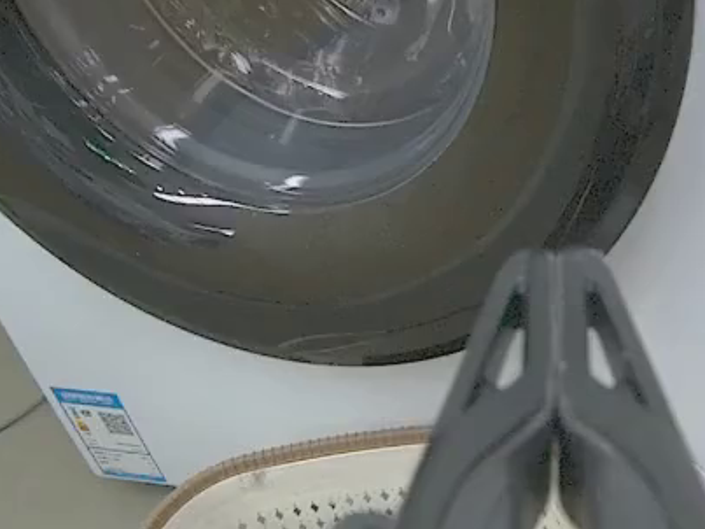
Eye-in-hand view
Which of the door at <562, 41> and the spot at pixel <86, 528> is at the front, depth-wise?
The door at <562, 41>.

Which of the spot at pixel <656, 144> and the spot at pixel <177, 177> is at the front, depth-wise?
The spot at pixel <656, 144>.

Which of the spot at pixel <107, 209> and the spot at pixel <588, 128> is at the front, depth-wise?
The spot at pixel <588, 128>.

Which of the spot at pixel <632, 163> and the spot at pixel <270, 351> is at the front, depth-wise?
The spot at pixel <632, 163>.

What is the direct line distance between the spot at pixel <86, 528> and the door at <562, 41> in cm?
67.1cm.

What is the distance between the spot at pixel <588, 128> and the spot at pixel <270, 351>, measured point to point in cm?
28.1cm.

